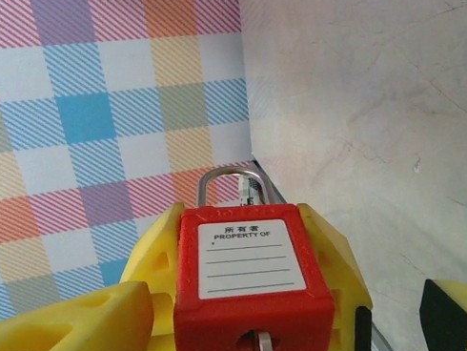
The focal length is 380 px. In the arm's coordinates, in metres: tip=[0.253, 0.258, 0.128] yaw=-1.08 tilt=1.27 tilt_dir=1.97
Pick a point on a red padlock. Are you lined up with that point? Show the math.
Red padlock: pixel (250, 280)
Going straight down, the gripper lands at: (286, 300)
Error right in the image: about -0.004 m
Error up in the image: about 0.005 m
Image right, in the arm's axes = (cos(yaw), sin(yaw)) = (cos(-1.08), sin(-1.08)) = (0.471, -0.882)
Image up, in the arm's axes = (-sin(yaw), cos(yaw)) = (0.882, 0.471)
Move = error right * image right + error up * image up = -0.004 * (0.471, -0.882) + 0.005 * (0.882, 0.471) = (0.003, 0.006) m
Goal = tip + move = (0.253, 0.258) + (0.003, 0.006) = (0.256, 0.264) m
Length of the move = sqrt(0.003^2 + 0.006^2) = 0.007 m
Lined up (within 0.02 m)? 0.007 < 0.02, so yes
